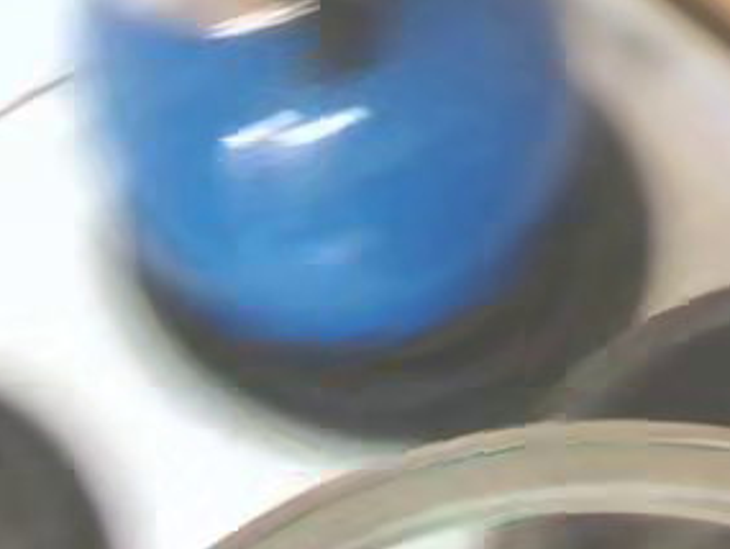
Tell me the distance from the viewpoint to the spot at column 411, row 391.
0.499 meters
distance from camera to the spot at column 108, row 406?
0.508 meters
If I'm looking through this camera, how far away is the spot at column 441, row 252?
0.466 meters
Tell me the distance from the camera to the spot at column 380, row 419.
0.496 meters
I'd like the distance from the camera to the spot at column 564, row 311.
0.519 meters
How much distance lies between the spot at column 441, row 252 and the spot at column 411, row 391, point to point?
0.056 meters
From the camera, how far is the spot at column 677, row 278?
0.535 meters
